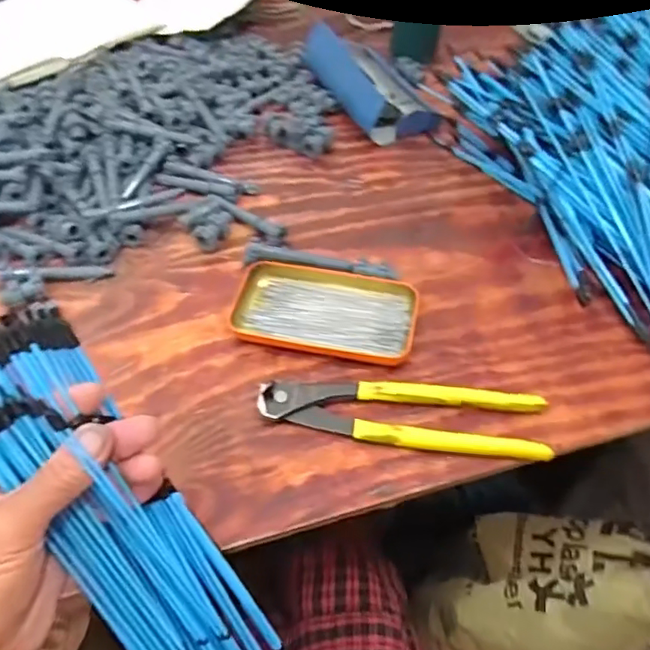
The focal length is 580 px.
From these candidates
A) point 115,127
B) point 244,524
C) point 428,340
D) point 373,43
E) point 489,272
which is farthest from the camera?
point 373,43

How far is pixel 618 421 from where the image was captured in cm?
41.9

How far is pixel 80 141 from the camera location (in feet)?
1.999

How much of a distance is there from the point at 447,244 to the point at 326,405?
20.3 cm

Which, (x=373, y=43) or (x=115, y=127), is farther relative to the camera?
(x=373, y=43)

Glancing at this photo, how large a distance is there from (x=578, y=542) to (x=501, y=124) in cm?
54.9

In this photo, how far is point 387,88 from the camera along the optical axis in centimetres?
68.1

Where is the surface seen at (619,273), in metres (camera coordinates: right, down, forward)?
(0.238, -0.042, 0.469)

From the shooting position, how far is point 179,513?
13.77 inches

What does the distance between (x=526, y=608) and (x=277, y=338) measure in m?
0.447

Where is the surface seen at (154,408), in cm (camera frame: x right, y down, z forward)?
(-12.8, 6.3, 43.4)

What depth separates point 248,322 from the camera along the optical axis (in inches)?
18.52

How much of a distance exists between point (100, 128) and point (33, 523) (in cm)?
46.7

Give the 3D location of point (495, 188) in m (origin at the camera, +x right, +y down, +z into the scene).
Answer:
(0.169, -0.135, 0.573)

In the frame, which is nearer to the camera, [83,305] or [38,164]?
[83,305]

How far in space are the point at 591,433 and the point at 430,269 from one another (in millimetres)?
187

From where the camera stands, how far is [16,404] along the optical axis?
290 millimetres

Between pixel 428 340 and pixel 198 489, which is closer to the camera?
pixel 198 489

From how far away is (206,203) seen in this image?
1.790ft

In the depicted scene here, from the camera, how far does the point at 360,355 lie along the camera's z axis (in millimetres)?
455

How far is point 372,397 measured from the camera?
0.422 meters

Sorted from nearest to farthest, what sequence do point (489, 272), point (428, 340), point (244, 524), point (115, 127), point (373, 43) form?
1. point (244, 524)
2. point (428, 340)
3. point (489, 272)
4. point (115, 127)
5. point (373, 43)

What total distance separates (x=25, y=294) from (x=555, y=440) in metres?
0.436
